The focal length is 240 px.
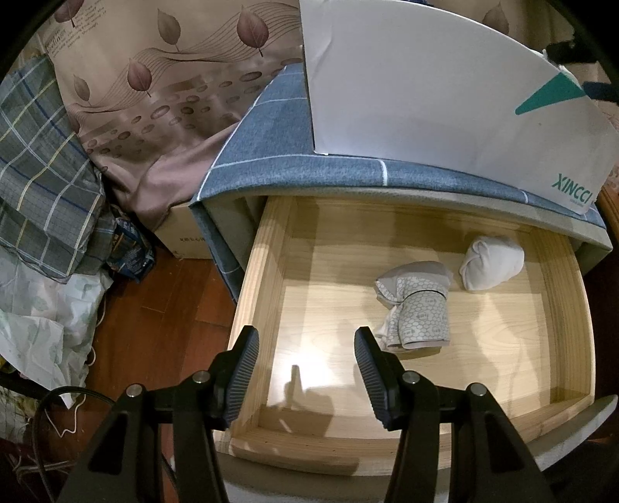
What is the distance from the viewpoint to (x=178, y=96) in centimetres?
36.5

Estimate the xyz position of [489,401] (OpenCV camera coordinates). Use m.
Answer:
(0.063, 0.046, 0.053)

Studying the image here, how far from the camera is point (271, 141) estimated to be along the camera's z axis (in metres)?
0.173

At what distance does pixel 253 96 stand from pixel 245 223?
0.381 meters

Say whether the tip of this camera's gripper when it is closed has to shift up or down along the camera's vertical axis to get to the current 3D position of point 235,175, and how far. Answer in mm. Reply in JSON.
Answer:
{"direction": "up", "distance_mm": 97}

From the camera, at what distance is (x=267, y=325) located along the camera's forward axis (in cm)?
21.2

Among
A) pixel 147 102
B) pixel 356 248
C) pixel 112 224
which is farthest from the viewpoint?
pixel 112 224

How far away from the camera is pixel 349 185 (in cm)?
14.1

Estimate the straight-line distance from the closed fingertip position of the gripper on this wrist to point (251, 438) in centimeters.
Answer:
10.1

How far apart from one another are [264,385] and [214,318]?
1.377 feet

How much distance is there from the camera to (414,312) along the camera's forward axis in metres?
0.189

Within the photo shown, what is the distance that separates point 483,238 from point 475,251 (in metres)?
0.019

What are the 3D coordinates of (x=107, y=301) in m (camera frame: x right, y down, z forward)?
(-0.730, 0.129, 0.641)

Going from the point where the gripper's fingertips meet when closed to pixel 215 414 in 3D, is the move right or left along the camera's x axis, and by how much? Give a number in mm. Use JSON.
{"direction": "left", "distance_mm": 29}

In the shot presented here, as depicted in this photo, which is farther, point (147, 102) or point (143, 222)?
point (143, 222)

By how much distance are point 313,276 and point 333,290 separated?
0.092ft

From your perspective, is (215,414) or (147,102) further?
(147,102)

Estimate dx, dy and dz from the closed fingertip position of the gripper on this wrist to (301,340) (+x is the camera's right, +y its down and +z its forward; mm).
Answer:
(-4, 40, 102)

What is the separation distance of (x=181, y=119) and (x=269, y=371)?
22.25 inches

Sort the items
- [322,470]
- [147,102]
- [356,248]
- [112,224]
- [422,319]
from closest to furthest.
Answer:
[322,470] < [422,319] < [356,248] < [147,102] < [112,224]

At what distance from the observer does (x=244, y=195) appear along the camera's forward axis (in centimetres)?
15.2

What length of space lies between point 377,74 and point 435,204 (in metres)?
0.093

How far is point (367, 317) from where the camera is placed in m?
0.238

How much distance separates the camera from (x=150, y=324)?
1.921 ft

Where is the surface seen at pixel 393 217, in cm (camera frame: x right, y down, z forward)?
(11.6, -6.5, 29.7)

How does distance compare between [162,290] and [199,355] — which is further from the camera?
[162,290]

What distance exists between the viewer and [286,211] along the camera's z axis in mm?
260
